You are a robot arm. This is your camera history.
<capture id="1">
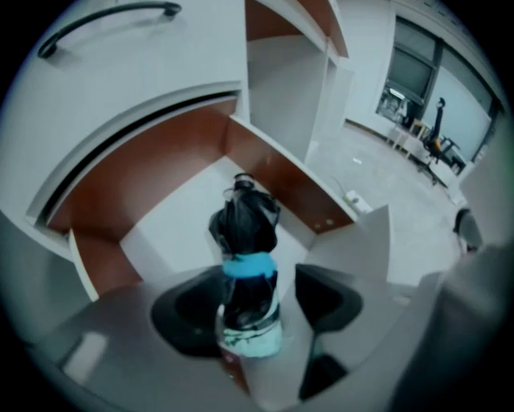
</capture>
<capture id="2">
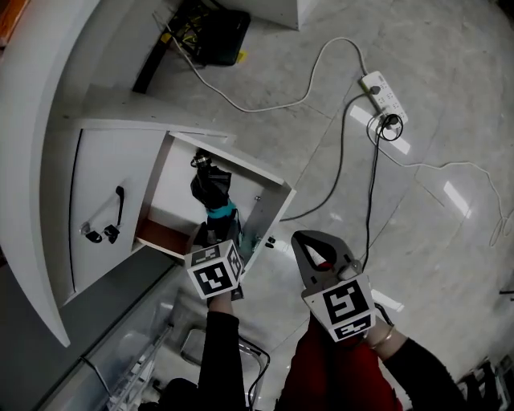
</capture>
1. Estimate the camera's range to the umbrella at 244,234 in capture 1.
about 13.8 centimeters
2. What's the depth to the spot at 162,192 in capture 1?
about 16.9 centimeters
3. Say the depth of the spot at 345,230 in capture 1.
about 17.1 centimeters
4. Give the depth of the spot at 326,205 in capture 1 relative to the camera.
about 17.8 centimeters
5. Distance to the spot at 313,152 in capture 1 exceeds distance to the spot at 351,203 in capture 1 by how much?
about 33.4 centimeters
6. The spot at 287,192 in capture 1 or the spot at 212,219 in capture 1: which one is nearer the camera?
the spot at 212,219 in capture 1
